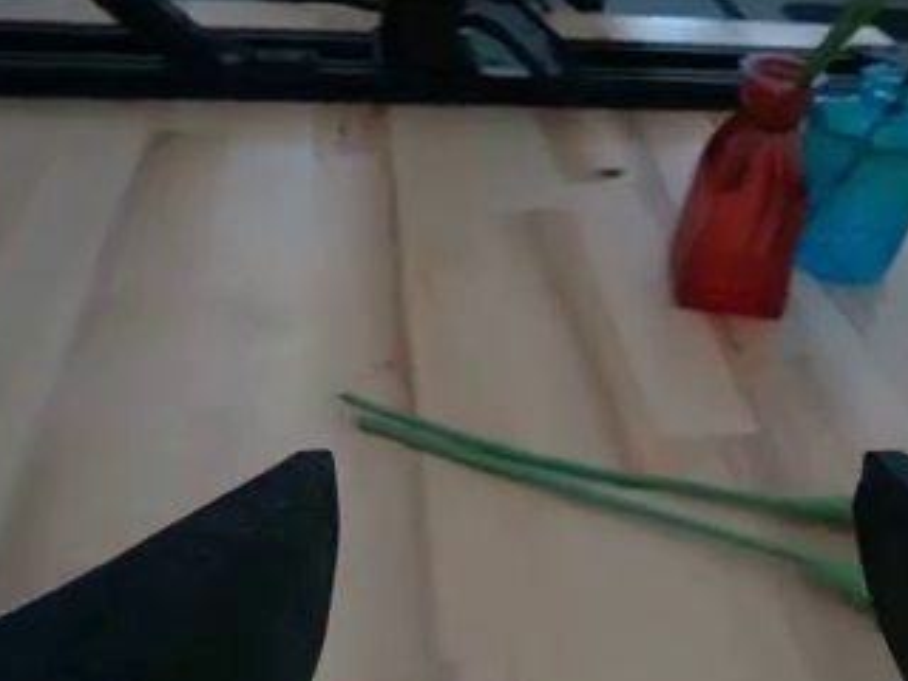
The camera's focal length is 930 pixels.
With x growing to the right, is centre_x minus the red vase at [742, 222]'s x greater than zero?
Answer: no
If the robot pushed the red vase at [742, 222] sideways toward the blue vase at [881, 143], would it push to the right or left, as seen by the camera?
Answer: right
